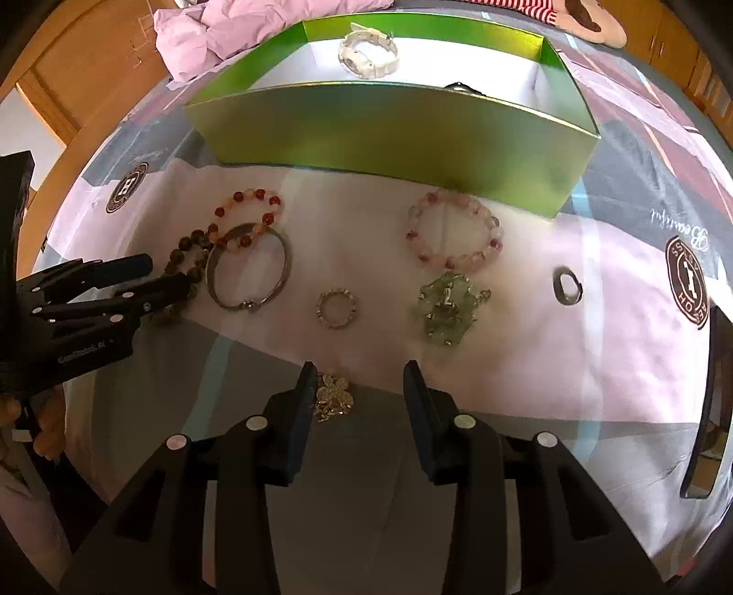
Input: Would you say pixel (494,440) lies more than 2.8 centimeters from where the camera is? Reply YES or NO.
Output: YES
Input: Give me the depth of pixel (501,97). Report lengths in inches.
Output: Approximately 7.9 inches.
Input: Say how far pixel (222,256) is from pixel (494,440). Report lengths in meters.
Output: I'd say 0.185 meters.
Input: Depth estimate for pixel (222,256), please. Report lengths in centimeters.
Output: It's roughly 17.5 centimeters from the lens.
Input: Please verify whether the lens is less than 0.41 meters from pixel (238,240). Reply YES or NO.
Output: YES
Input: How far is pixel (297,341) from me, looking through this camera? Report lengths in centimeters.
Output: Its depth is about 14.5 centimeters.
